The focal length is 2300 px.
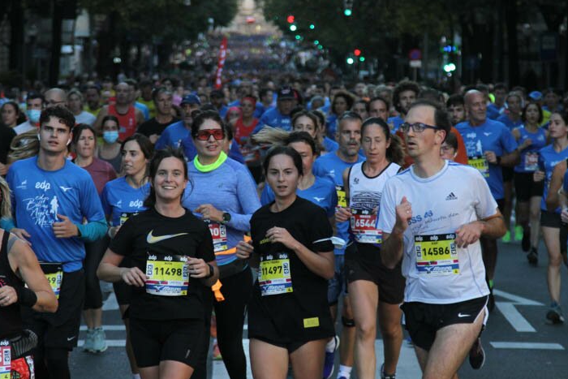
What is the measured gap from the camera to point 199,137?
13.6 metres

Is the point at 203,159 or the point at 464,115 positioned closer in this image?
the point at 203,159

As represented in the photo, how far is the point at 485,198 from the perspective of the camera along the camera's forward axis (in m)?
11.5

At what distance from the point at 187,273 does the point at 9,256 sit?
4.04 ft

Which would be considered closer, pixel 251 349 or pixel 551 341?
pixel 251 349

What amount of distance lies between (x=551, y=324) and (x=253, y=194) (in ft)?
24.2

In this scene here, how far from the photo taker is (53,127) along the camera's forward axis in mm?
13258

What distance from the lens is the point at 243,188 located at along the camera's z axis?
13494 mm

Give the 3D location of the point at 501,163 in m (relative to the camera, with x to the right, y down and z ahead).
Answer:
(2.19, -0.26, 23.08)

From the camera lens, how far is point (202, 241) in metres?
11.5

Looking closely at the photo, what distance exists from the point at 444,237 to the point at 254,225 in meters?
1.09

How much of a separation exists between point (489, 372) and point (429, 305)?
563 cm

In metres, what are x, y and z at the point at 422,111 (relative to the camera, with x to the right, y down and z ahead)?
(0.69, -0.39, 11.47)

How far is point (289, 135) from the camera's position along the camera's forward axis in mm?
14877

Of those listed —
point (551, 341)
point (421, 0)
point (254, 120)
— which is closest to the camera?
point (551, 341)

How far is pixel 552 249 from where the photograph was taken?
754 inches

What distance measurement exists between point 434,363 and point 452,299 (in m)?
0.39

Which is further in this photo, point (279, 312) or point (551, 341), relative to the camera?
point (551, 341)

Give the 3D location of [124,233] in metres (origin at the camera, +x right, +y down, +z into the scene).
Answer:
(-0.80, 0.22, 11.49)

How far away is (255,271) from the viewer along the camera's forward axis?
927 inches

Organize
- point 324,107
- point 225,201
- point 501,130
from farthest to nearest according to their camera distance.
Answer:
point 324,107
point 501,130
point 225,201

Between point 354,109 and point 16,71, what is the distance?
48649 millimetres

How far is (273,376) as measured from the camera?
36.6ft
